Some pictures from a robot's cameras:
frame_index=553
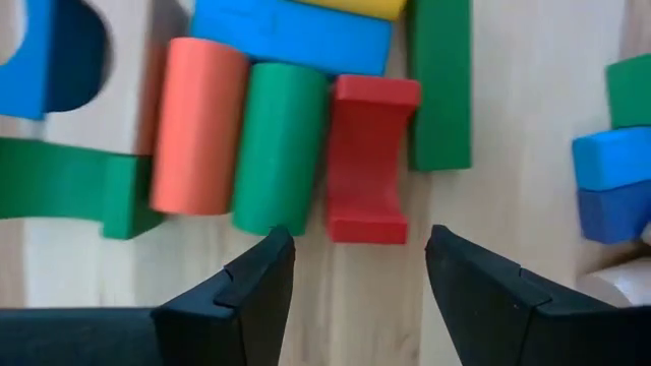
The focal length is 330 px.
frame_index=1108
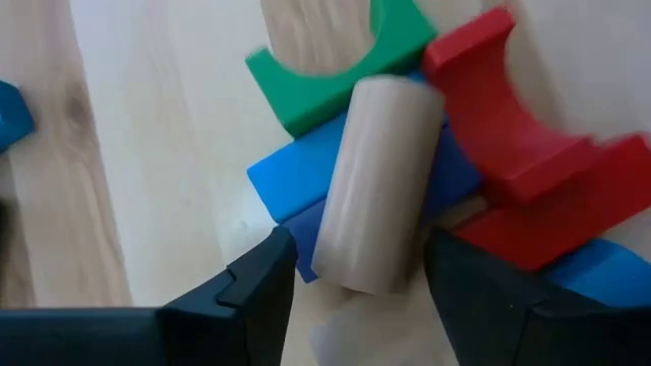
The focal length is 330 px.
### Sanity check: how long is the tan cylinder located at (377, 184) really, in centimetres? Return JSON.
{"result_cm": 6.1}

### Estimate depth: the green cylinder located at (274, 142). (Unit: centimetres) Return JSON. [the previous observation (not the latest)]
{"result_cm": 11.5}

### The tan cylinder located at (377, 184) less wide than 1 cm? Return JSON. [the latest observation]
{"result": false}

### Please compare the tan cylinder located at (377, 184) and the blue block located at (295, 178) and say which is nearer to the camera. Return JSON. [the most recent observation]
{"result": "tan cylinder"}

